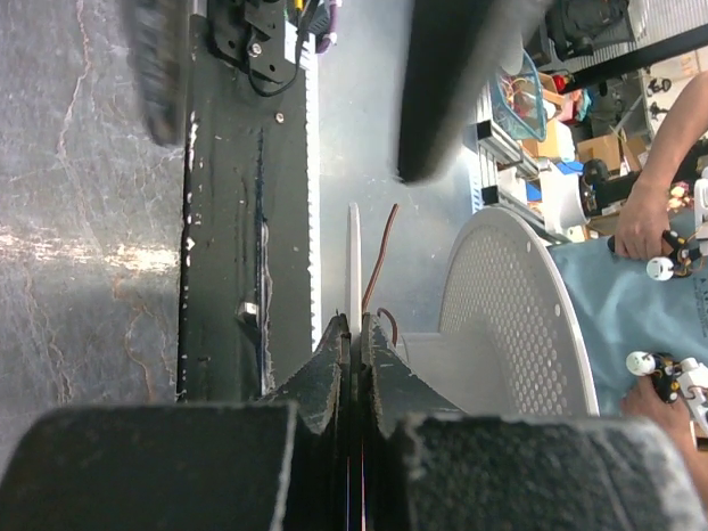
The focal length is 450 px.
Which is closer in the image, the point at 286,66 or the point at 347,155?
the point at 286,66

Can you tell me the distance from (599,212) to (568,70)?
3.38 m

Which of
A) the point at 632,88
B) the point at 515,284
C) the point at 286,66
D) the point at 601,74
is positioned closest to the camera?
the point at 515,284

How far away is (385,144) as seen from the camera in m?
0.51

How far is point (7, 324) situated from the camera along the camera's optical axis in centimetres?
22.0

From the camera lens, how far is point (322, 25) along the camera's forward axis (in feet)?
1.45

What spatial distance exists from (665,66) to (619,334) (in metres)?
4.28

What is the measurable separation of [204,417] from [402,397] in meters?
0.05

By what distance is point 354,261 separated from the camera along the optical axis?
14.1cm

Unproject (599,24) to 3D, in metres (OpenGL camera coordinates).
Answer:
(1.854, 1.820, -3.308)

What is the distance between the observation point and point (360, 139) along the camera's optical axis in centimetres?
47.0

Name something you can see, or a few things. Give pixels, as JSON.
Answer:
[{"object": "very thin dark reddish cable", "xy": [386, 235]}]

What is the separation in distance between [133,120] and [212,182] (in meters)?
0.06

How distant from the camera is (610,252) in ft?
2.67

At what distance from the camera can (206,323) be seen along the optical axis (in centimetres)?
30.3

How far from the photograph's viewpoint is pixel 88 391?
24.3cm

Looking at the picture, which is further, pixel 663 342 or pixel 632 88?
pixel 632 88

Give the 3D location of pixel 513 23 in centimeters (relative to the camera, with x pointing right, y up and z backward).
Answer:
(2.4, 3.7, -6.7)
